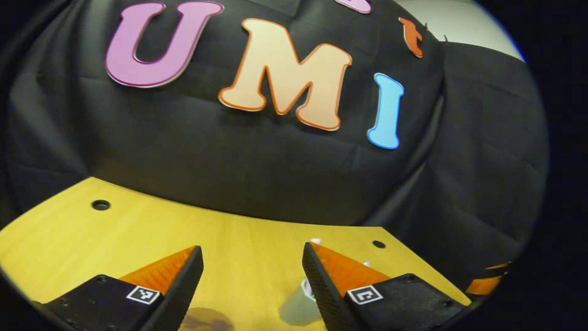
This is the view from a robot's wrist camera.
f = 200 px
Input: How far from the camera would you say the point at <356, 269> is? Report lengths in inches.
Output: Around 4.0 inches.
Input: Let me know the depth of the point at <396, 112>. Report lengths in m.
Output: Around 0.630 meters.
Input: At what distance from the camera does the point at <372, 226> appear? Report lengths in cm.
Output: Around 80.5 centimeters.
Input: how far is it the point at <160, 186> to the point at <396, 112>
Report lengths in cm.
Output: Around 82.1 centimeters.
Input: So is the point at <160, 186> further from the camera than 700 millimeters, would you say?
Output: No.
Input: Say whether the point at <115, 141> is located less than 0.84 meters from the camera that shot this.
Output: Yes.
